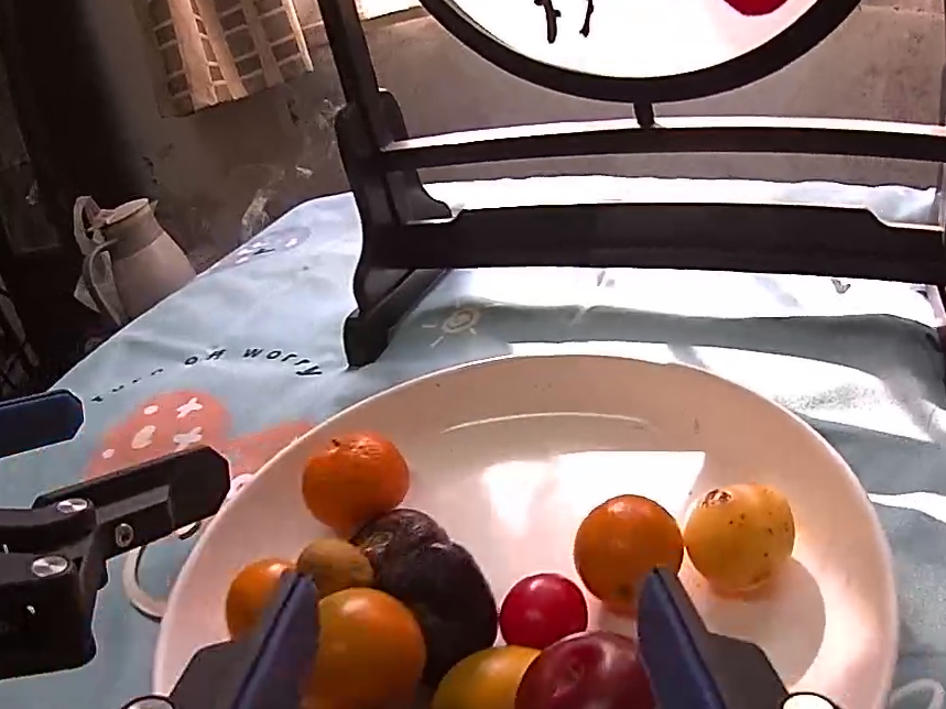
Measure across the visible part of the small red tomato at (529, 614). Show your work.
Actual size ≈ 2.9 cm
Edges: (499, 628), (582, 592)
Size in the image = √((582 - 499)² + (628 - 592)²) = 90 px
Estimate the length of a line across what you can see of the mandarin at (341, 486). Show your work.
Actual size ≈ 4.5 cm
Edges: (307, 508), (399, 452)
Size in the image = √((399 - 307)² + (508 - 452)²) = 108 px
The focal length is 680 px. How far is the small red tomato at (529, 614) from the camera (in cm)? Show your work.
Distance from the camera = focal length · actual size / size in the image = 680 · 2.9 / 90 = 21.9 cm
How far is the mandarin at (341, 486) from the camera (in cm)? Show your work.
Distance from the camera = focal length · actual size / size in the image = 680 · 4.5 / 108 = 28.3 cm
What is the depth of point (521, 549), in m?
0.260
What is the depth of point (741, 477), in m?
0.254
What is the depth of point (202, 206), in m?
1.354
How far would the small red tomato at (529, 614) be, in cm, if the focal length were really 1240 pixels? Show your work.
Distance from the camera = focal length · actual size / size in the image = 1240 · 2.9 / 90 = 40.0 cm
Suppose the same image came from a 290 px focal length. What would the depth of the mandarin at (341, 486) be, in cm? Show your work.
Distance from the camera = focal length · actual size / size in the image = 290 · 4.5 / 108 = 12.1 cm
